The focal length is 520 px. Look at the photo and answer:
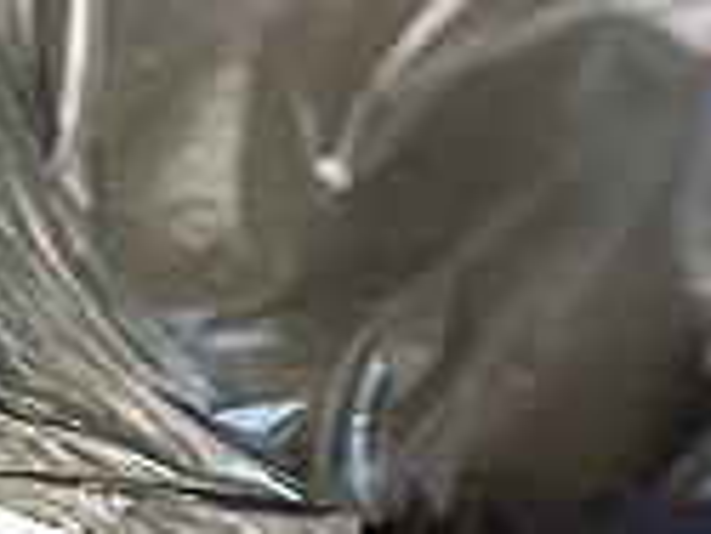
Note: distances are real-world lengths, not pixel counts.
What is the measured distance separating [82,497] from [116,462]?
0.02 meters

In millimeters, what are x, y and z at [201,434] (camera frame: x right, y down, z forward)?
(-43, 47, 142)

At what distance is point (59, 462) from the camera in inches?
6.29

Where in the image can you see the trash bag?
(492, 269)

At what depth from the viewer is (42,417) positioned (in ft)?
0.52

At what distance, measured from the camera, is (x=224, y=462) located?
14.5cm

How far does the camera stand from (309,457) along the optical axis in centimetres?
13.9

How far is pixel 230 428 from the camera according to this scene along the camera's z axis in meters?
0.14

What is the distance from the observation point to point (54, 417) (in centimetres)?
15.7

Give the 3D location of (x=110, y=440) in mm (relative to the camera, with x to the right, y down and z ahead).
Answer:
(-74, 52, 152)

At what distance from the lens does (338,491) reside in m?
0.14

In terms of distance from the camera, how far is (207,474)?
5.84 inches
